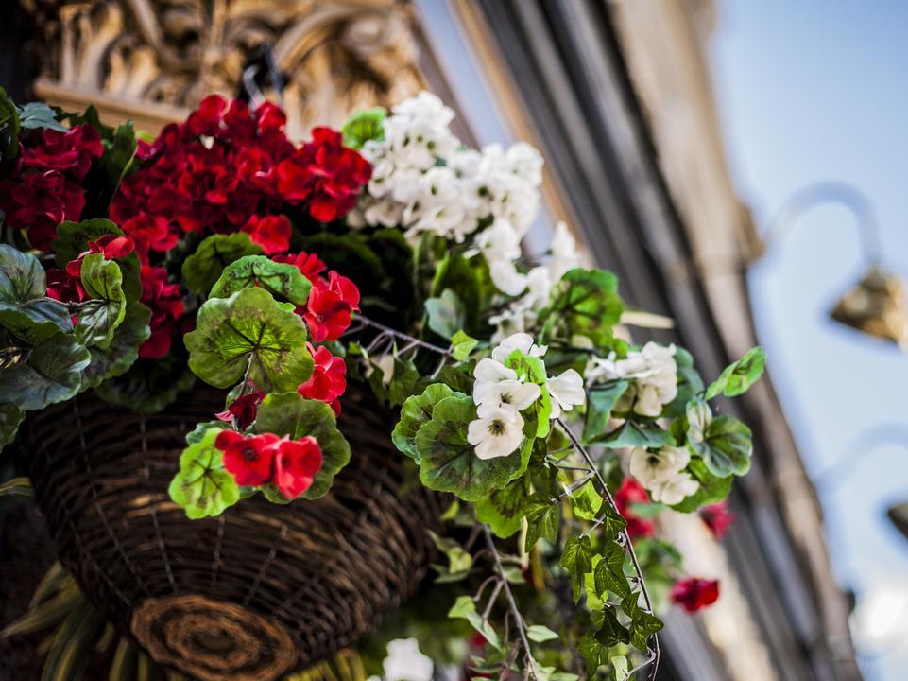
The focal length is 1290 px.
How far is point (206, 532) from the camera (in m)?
1.033
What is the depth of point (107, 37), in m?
1.453
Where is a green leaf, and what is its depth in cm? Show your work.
Location: (249, 343)
Opposite edges: (186, 333), (314, 361)
Apparent size = sqrt((314 - 186)^2 + (361 - 333)^2) = 131 px
Actual size ≈ 8.7 cm
Depth = focal length * actual size / apparent size = 1290 * 8.7 / 131 = 85.7 cm
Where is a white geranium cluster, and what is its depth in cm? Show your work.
Location: (450, 186)
Opposite edges: (368, 141), (525, 230)
Apparent size = sqrt((525 - 368)^2 + (230 - 141)^2) = 180 px
Actual size ≈ 16.4 cm
Depth = focal length * actual size / apparent size = 1290 * 16.4 / 180 = 117.5 cm
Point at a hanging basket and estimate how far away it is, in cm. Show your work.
Location: (236, 556)
Opposite edges: (37, 495), (418, 582)
Apparent size = sqrt((418 - 37)^2 + (582 - 495)^2) = 391 px
Actual size ≈ 32.0 cm
Depth = focal length * actual size / apparent size = 1290 * 32.0 / 391 = 105.6 cm
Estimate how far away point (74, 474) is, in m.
1.033
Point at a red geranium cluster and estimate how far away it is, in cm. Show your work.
Location: (233, 176)
Opposite edges: (115, 195), (359, 156)
Apparent size = sqrt((359 - 115)^2 + (195 - 156)^2) = 247 px
Actual size ≈ 20.5 cm
Depth = focal length * actual size / apparent size = 1290 * 20.5 / 247 = 107.1 cm
